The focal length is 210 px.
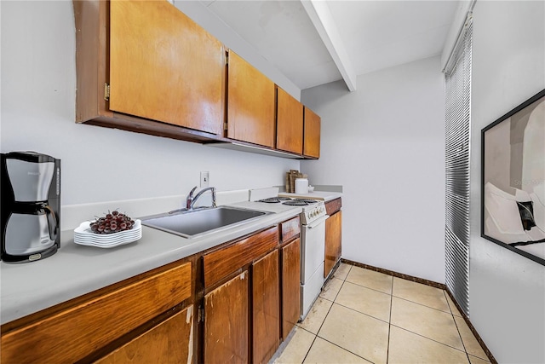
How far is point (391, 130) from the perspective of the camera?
101 inches

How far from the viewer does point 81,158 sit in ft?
3.40

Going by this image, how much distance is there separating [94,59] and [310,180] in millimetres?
2699

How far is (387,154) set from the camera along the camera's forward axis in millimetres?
2586

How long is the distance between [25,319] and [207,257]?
0.51 metres

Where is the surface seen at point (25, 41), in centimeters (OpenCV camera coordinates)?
(-106, -61, 89)

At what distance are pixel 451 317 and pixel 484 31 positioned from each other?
2278 mm

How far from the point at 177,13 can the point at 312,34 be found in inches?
53.8

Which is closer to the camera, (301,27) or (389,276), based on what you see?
(301,27)

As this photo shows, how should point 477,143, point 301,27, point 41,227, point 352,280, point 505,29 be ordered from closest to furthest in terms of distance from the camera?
1. point 41,227
2. point 505,29
3. point 477,143
4. point 301,27
5. point 352,280

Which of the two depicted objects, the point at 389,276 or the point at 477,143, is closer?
the point at 477,143

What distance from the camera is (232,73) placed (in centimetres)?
141

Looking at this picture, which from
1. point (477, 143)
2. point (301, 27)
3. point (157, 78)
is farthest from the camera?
point (301, 27)

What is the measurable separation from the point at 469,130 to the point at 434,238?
1.27 m

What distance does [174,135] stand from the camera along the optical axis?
134 centimetres

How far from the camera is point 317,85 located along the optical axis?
3.09 m

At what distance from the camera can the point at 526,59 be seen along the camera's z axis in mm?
1054

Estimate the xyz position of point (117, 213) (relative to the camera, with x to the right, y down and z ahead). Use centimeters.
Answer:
(-62, 13, 82)

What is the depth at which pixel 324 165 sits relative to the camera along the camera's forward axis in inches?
120

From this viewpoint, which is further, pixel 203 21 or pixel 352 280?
pixel 352 280

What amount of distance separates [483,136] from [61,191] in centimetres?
254

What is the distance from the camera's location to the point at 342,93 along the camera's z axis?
289 cm

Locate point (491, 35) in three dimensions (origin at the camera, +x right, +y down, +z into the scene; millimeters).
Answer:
(1454, -971, 1362)
